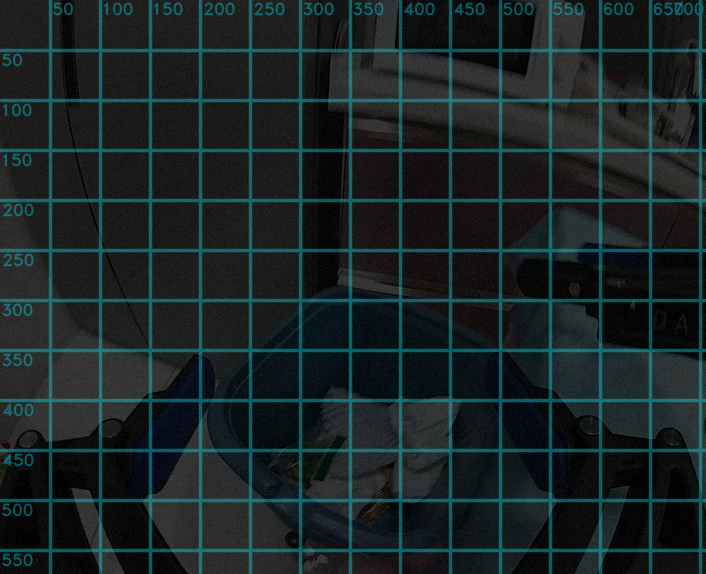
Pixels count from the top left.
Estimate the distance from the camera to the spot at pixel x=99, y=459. The camera is separated from the spot at pixel x=99, y=459 by 52 mm.
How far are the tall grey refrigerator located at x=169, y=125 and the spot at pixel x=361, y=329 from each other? The actual distance between the tall grey refrigerator located at x=169, y=125 and the spot at pixel x=361, y=329 is close to 422 mm.
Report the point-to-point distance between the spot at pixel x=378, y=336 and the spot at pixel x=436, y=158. The straight-line distance between the spot at pixel x=378, y=336 and the spot at pixel x=436, y=158 is 329 mm.
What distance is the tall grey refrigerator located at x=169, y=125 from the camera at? Relative to the camera, the tall grey refrigerator located at x=169, y=125 sits at a depth of 423 mm.
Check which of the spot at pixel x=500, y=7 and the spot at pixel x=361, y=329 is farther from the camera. Of the spot at pixel x=500, y=7 and the spot at pixel x=361, y=329, the one sitting further away is the spot at pixel x=500, y=7.
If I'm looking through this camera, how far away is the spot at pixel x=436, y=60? In this image, the depth of the spot at pixel x=436, y=60 is roughly 539 mm.
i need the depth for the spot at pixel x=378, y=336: The spot at pixel x=378, y=336 lies at roughly 298 mm from the camera.
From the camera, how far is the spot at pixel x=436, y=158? The z-distance from the camera to the spot at pixel x=436, y=158 is 492 mm.
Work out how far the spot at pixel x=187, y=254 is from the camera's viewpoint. The estimated depth of the spot at pixel x=187, y=254 from the camera is 588 mm.
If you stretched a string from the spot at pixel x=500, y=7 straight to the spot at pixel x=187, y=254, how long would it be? Taking depth into account, the spot at pixel x=500, y=7 and the spot at pixel x=187, y=254 are 768 mm apart.
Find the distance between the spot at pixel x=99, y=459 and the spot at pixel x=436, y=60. The vector from the spot at pixel x=99, y=459 to the spot at pixel x=436, y=60 has a length of 717 mm.
